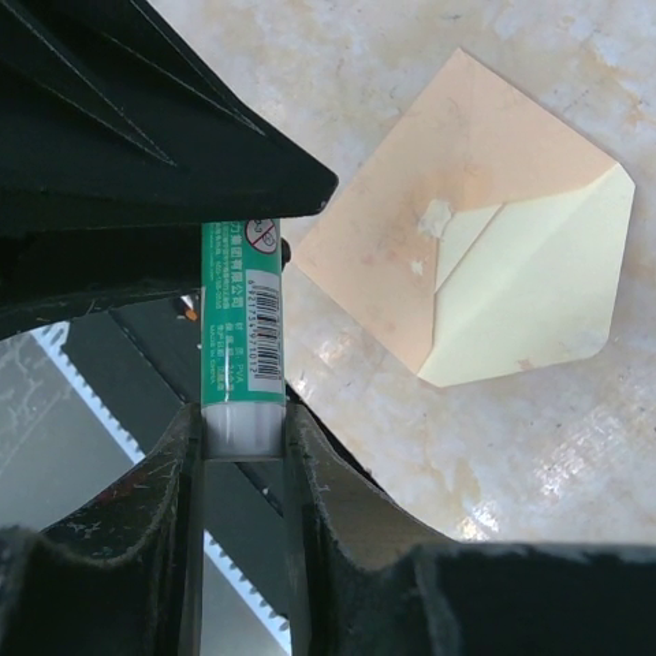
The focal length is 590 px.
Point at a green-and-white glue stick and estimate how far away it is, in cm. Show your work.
Location: (242, 362)
Endpoints: (243, 222), (243, 459)
Size in pixels = 459 - 222 = 237 px
Physical size ≈ 5.4 cm
Distance from the camera = focal length · physical size / size in pixels = 590 · 5.4 / 237 = 13.4 cm
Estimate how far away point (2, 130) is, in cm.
11.5
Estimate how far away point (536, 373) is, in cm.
34.2
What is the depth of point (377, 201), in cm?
36.7
